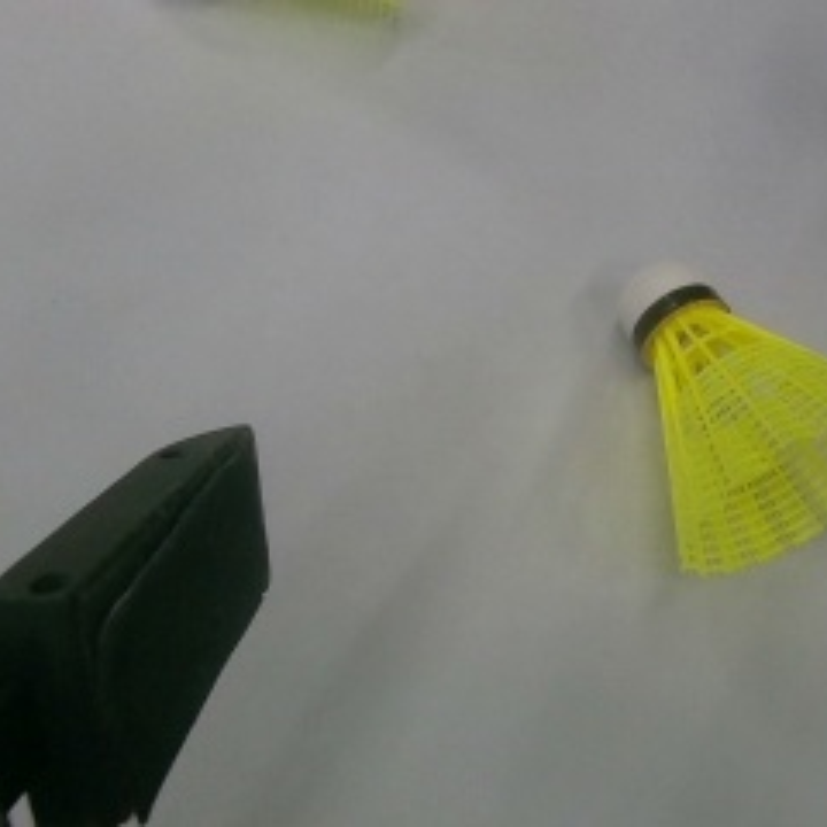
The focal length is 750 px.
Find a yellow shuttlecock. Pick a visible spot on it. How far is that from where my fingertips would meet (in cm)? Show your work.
Where the fingertips would meet: at (575, 456), depth ≈ 11.2 cm
Yellow shuttlecock: at (787, 432), depth ≈ 15.6 cm
Forward = object depth - fingertip depth = 15.6 - 11.2 = 4.4 cm
Right of the fingertips ≈ 4.9 cm
Down from the fingertips ≈ -0.2 cm
Total distance = √(forward² + right² + down²) = √(4.4² + 4.9² + (-0.2)²) = 6.6 cm
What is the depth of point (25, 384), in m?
0.18
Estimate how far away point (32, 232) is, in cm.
19.2
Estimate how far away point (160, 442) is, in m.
0.18
